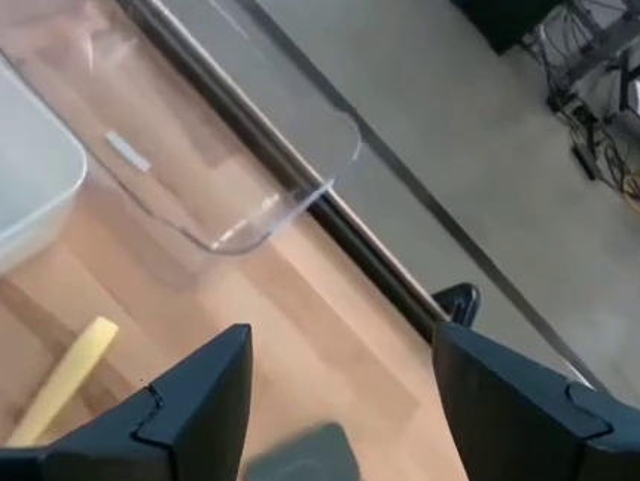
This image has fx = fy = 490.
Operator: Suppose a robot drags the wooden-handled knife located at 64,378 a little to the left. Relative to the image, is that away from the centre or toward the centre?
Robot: away from the centre
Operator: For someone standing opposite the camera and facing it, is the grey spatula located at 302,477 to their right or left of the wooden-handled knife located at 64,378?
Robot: left
